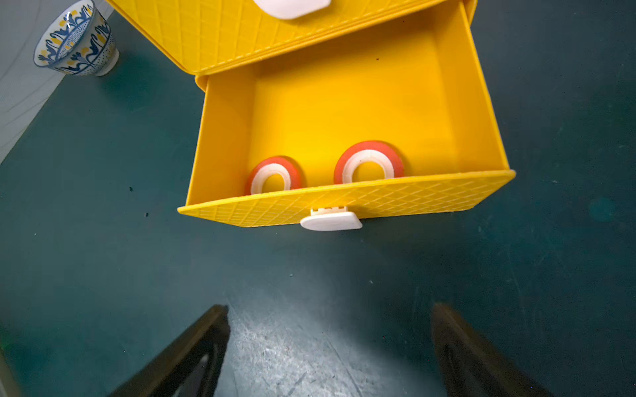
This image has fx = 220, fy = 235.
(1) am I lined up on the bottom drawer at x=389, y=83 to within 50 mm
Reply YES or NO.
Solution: NO
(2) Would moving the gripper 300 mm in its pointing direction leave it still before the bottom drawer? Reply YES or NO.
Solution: NO
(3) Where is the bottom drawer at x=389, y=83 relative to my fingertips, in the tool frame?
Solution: 58 mm right, 82 mm up, 159 mm forward
